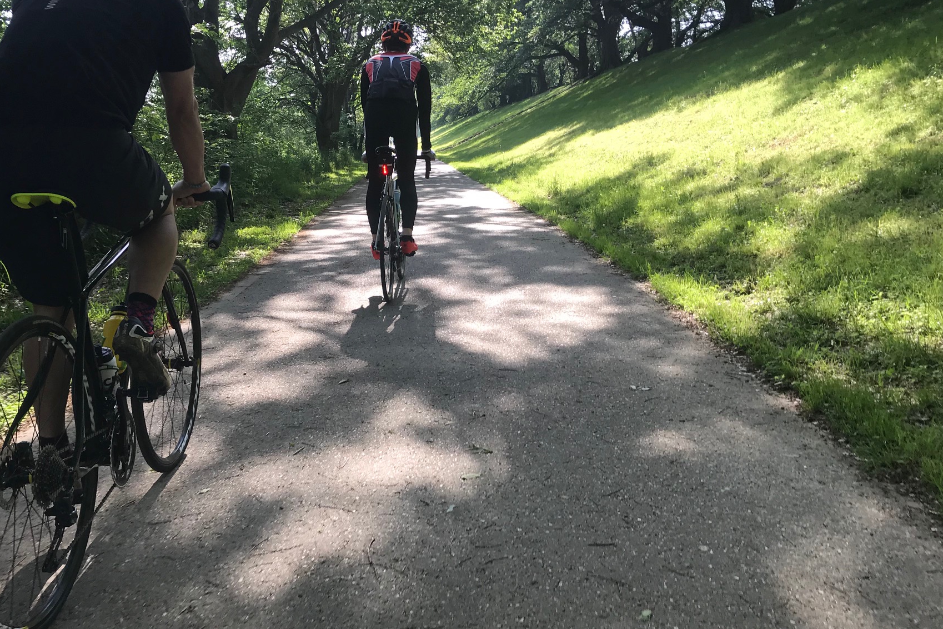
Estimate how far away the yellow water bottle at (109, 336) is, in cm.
214.6
